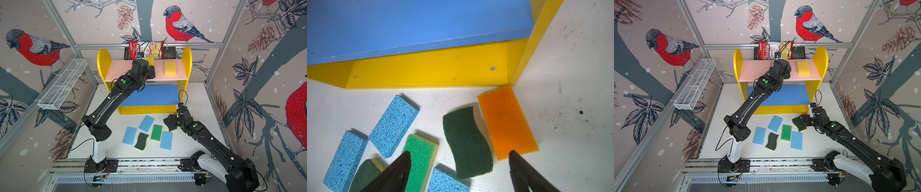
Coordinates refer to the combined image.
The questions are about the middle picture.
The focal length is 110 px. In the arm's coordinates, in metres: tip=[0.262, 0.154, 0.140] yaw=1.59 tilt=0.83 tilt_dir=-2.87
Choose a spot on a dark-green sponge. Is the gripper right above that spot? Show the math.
Dark-green sponge: at (466, 143)
Spot straight below the gripper: (474, 144)
Error right in the picture ≈ -0.014 m
Error up in the picture ≈ 0.002 m
Picture right, in the arm's axes = (cos(yaw), sin(yaw)) = (cos(1.59), sin(1.59)) = (-0.019, 1.000)
Picture up, in the arm's axes = (-sin(yaw), cos(yaw)) = (-1.000, -0.019)
Move = error right × picture right + error up × picture up = -0.014 × (-0.019, 1.000) + 0.002 × (-1.000, -0.019) = (-0.002, -0.014) m
Goal = tip + move = (0.262, 0.154) + (-0.002, -0.014) = (0.260, 0.140) m
Length of the move = √((-0.002)² + (-0.014)²) = 0.014 m
Lined up (within 0.02 m)? 0.014 < 0.02, so yes
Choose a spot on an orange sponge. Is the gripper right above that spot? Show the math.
Orange sponge: at (506, 121)
Spot straight below the gripper: (474, 144)
Error right in the picture ≈ 0.059 m
Error up in the picture ≈ 0.036 m
Picture right, in the arm's axes = (cos(yaw), sin(yaw)) = (cos(1.59), sin(1.59)) = (-0.019, 1.000)
Picture up, in the arm's axes = (-sin(yaw), cos(yaw)) = (-1.000, -0.019)
Move = error right × picture right + error up × picture up = 0.059 × (-0.019, 1.000) + 0.036 × (-1.000, -0.019) = (-0.037, 0.058) m
Goal = tip + move = (0.262, 0.154) + (-0.037, 0.058) = (0.225, 0.212) m
Length of the move = √((-0.037)² + 0.058²) = 0.069 m
Lined up (within 0.02 m)? 0.069 ≥ 0.02, so no
